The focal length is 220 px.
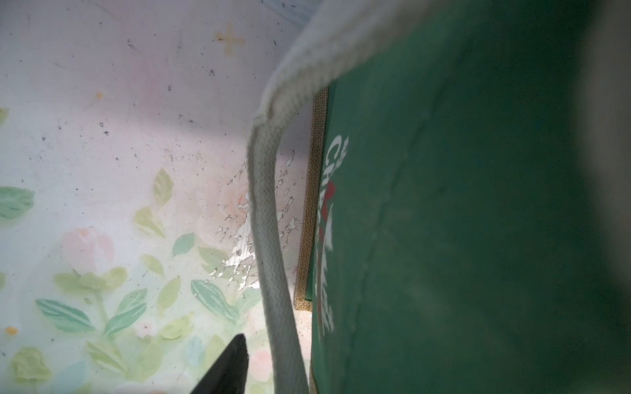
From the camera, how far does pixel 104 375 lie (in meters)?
0.219

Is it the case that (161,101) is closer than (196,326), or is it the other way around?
(161,101)

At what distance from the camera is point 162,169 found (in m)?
0.196

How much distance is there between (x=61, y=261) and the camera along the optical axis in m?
0.190

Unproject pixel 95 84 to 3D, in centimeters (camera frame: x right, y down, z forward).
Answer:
(-16.7, -8.9, 17.2)

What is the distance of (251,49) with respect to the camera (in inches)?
7.63

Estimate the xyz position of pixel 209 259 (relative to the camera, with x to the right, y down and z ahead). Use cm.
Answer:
(-10.2, 5.1, 22.3)

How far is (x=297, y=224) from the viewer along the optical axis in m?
0.239

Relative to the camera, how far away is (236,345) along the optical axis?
85mm

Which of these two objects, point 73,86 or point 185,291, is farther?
point 185,291

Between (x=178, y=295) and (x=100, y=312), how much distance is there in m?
0.067

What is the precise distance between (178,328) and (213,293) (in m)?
0.049

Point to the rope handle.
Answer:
(267, 222)

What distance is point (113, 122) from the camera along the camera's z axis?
0.180 meters

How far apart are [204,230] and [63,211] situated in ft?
0.357

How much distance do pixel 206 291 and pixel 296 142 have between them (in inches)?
6.74

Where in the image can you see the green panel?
(460, 204)

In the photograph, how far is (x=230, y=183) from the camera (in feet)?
0.699
